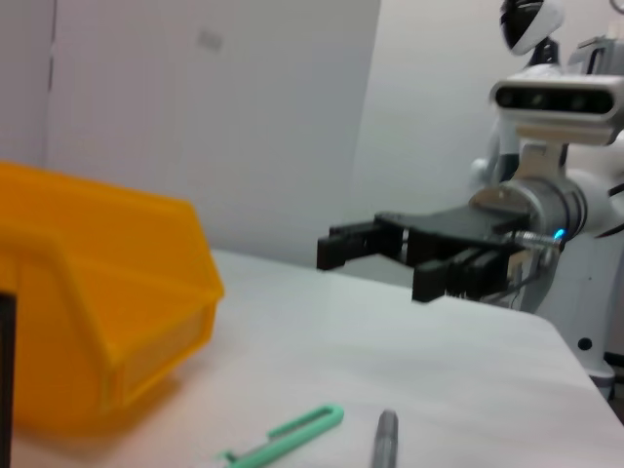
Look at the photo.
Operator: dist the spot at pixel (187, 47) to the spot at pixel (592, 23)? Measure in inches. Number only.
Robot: 78.3
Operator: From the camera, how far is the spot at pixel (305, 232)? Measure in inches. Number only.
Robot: 30.4
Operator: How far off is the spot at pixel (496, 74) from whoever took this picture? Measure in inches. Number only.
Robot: 88.5
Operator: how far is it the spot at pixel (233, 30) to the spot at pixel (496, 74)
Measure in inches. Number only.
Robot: 69.2
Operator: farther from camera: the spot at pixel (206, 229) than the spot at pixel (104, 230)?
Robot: yes
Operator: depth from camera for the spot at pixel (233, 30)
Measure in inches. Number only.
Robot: 28.7
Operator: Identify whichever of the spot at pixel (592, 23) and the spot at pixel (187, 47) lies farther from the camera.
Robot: spot at pixel (592, 23)
